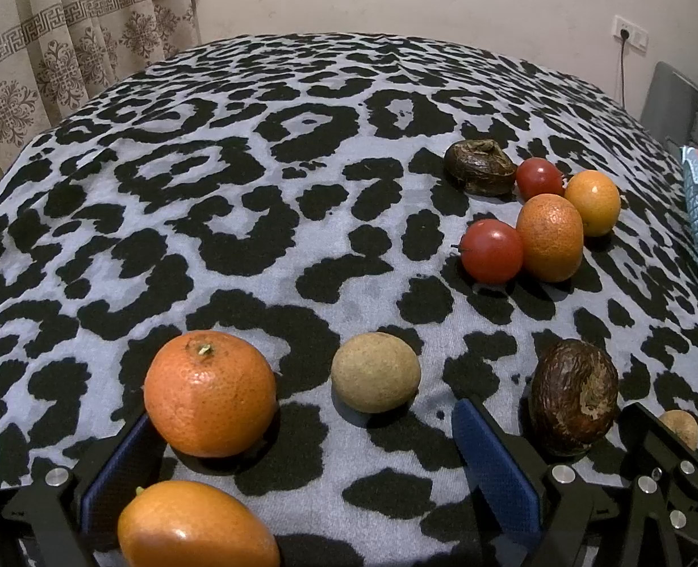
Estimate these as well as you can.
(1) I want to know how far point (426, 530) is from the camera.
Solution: ~8.2 cm
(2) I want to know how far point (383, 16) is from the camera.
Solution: ~87.2 cm
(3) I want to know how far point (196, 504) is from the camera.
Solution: ~6.2 cm
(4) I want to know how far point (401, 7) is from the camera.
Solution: ~84.1 cm
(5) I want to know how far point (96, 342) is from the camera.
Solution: ~11.4 cm
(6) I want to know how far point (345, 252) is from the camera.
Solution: ~15.1 cm
